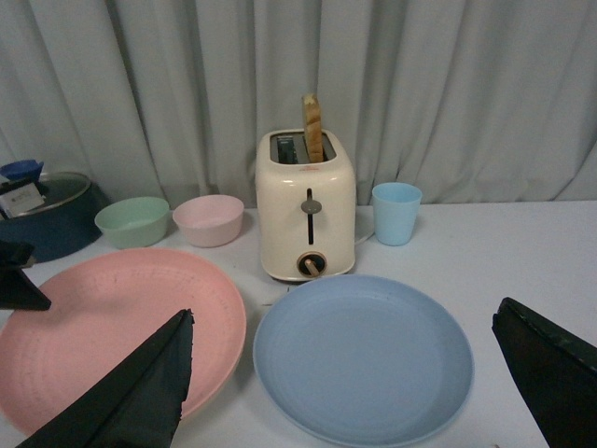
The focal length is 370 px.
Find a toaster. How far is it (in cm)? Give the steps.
Pixel: (305, 198)
Edges: (258, 207), (356, 201)
Apparent size = sqrt((356 - 258)**2 + (207 - 201)**2) = 98 px
Actual size ~ 12.6 cm
Depth = focal length * actual size / apparent size = 370 * 12.6 / 98 = 47.6 cm
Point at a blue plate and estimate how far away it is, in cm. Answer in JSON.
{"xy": [364, 359], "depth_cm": 39.9}
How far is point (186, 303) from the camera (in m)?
0.468
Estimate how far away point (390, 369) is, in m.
0.388
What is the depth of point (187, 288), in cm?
47.8
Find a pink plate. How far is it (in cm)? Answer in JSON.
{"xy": [113, 299], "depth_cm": 46.2}
